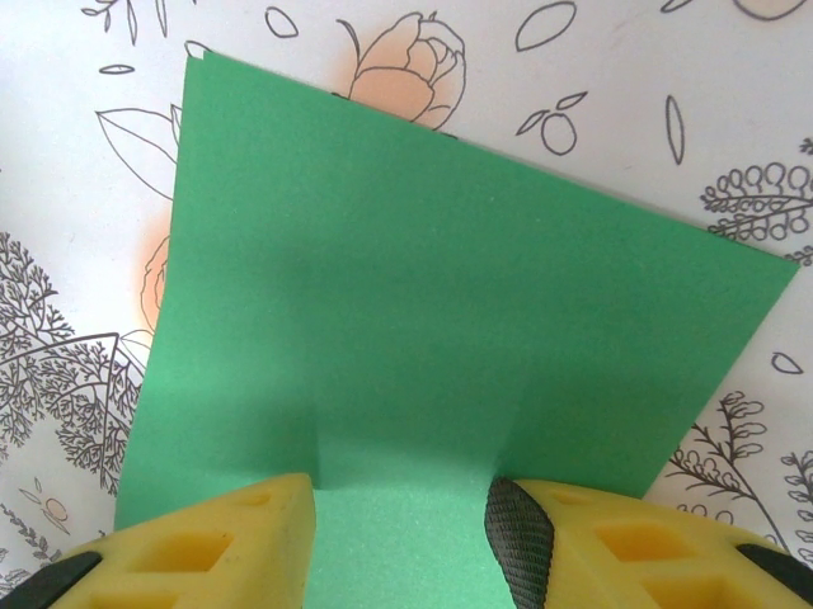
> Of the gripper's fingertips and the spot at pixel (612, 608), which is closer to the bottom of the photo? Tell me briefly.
The spot at pixel (612, 608) is nearer the bottom of the photo than the gripper's fingertips.
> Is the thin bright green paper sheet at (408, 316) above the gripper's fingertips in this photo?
Yes.
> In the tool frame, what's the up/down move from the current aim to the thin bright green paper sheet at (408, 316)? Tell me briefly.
Just 3.4 centimetres up.
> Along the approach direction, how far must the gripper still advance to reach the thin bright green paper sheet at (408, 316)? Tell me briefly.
Around 0.6 centimetres forward.
